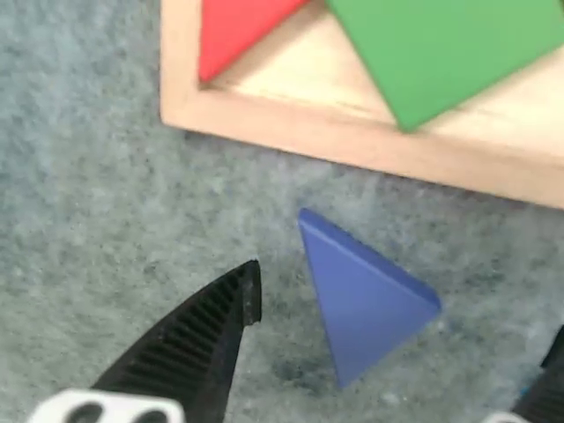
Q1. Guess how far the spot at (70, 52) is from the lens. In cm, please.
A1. 10.6

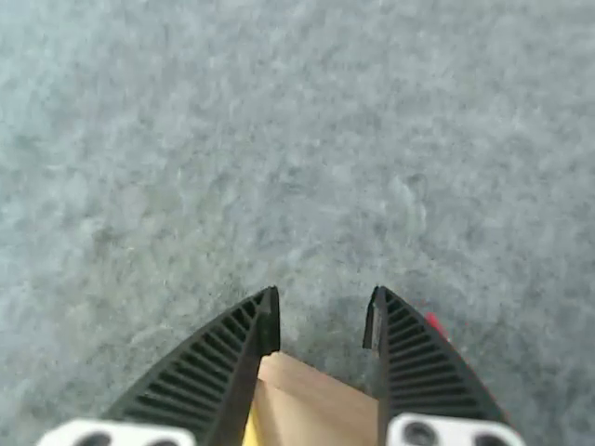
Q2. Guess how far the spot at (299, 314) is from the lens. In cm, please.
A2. 14.5

